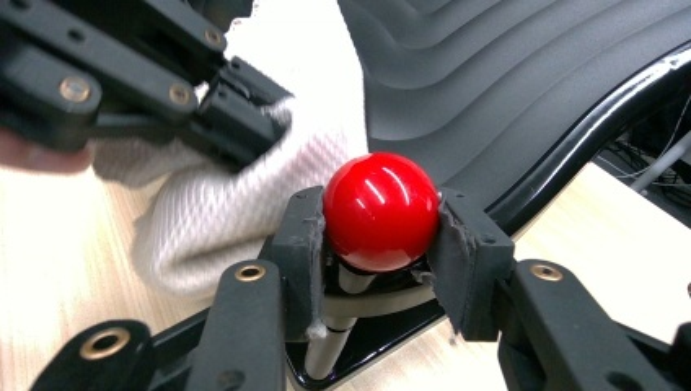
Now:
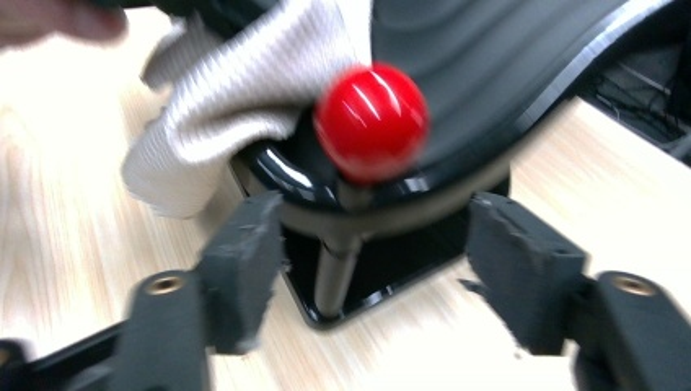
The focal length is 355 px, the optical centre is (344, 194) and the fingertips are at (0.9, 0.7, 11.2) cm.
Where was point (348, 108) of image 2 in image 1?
[354, 199]
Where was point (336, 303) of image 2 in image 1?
[327, 370]
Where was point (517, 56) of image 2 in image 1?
[517, 131]
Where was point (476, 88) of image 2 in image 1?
[479, 157]
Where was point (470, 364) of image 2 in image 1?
out of view
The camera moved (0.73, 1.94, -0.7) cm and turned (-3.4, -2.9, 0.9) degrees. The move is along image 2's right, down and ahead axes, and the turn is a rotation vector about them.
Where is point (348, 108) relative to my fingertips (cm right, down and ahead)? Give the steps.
Match in image 1: (354, 199)
Lens distortion: small
With the camera's turn undone = (354, 199) rotated by (3.4, 2.9, -0.9) degrees = (372, 178)
Shift in y = 178 - 108 = 70 px
Pixels from centre = 178 - 194 = -16 px
Depth = (focal length × move down - pixels from centre × move ahead) / shift = (355 × 1.94 - (-16) × (-0.7)) / 70 = (688.7 - 11.2) / 70 = 677.5 / 70 = 9.7 cm
Right of the camera = (x - centre x) × depth / focal length = (348 - 344) × 9.7 / 355 = 0.1 cm
Down from the camera = (y - centre y) × depth / focal length = (108 - 194) × 9.7 / 355 = -2.3 cm
From the fingertips = (right, down, depth) - fingertips = (0.1, -2.3, 9.7) - (0.9, 0.7, 11.2) = (-0.8, -3.0, -1.5) cm
Between the fingers? no
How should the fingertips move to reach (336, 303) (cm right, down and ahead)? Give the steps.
Match in image 1: (327, 370)
Lens distortion: small
With the camera's turn undone = (327, 370) rotated by (3.4, 2.9, -0.9) degrees = (348, 344)
Shift in y = 344 - 303 = 41 px
Pixels from centre = 344 - 194 = 150 px
Depth = (focal length × move down - pixels from centre × move ahead) / shift = (355 × 1.94 - 150 × (-0.7)) / 41 = (688.7 - (-105)) / 41 = 793.7 / 41 = 19.4 cm
Right of the camera = (x - centre x) × depth / focal length = (336 - 344) × 19.4 / 355 = -0.4 cm
Down from the camera = (y - centre y) × depth / focal length = (303 - 194) × 19.4 / 355 = 6.0 cm
From the fingertips = (right, down, depth) - fingertips = (-0.4, 6.0, 19.4) - (0.9, 0.7, 11.2) = (-1.3, 5.3, 8.2) cm
Between the fingers? no
